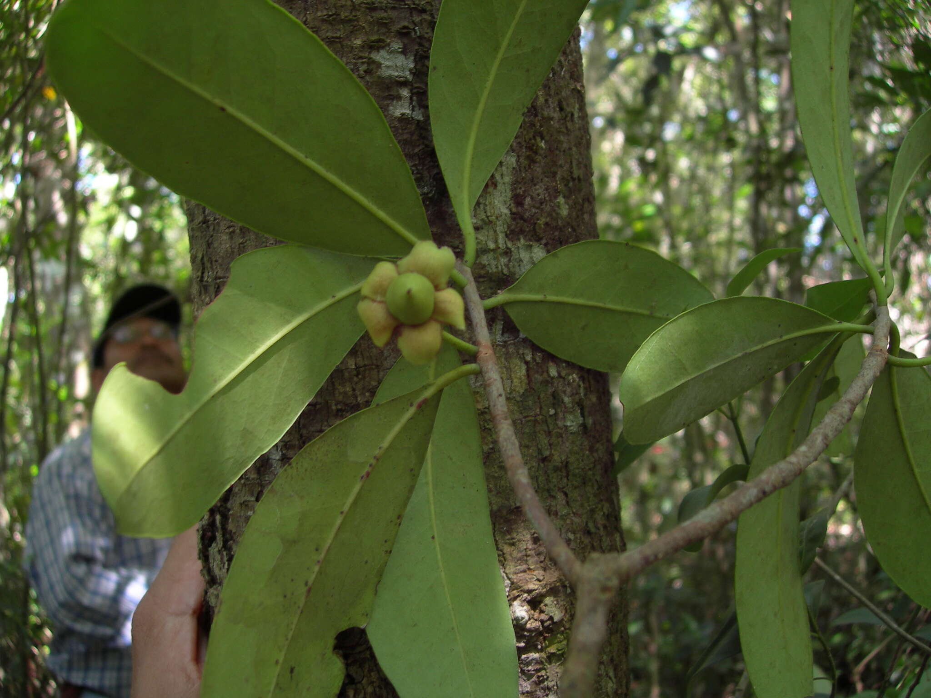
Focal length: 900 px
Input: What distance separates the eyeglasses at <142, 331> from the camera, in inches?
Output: Depth: 71.7 inches.
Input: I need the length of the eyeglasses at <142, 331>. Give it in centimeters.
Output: 12.9 centimeters, roughly.
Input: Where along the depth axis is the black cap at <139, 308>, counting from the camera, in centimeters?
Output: Close to 185.2 centimeters.
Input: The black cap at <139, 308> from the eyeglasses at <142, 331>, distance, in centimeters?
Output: Straight line: 6.0 centimeters.
